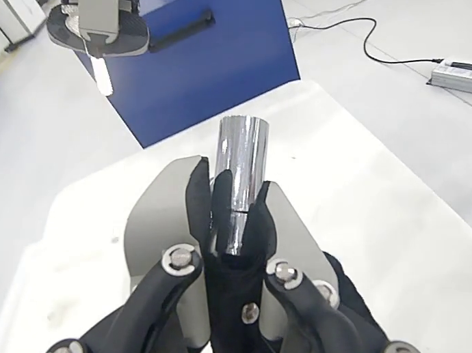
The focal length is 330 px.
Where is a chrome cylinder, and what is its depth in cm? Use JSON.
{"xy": [242, 145], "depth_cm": 11.6}
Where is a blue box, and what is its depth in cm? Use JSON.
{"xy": [200, 49], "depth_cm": 64.7}
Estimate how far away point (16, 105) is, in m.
3.282
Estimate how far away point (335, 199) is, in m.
0.434
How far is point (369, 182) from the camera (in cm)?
43.2
